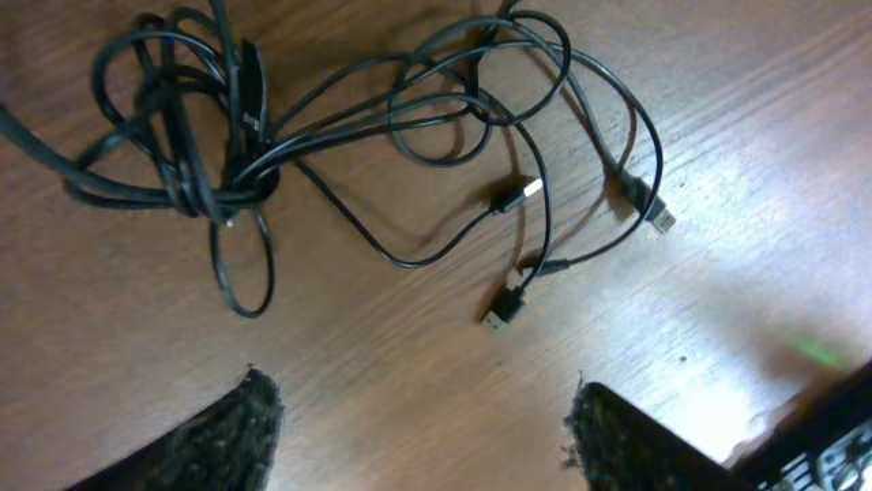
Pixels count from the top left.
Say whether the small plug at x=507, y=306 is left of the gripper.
no
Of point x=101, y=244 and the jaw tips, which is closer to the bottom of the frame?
the jaw tips
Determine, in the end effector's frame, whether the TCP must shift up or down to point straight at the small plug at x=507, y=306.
down
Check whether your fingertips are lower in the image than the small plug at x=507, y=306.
yes
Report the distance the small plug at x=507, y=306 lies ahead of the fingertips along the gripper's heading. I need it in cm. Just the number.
16.0
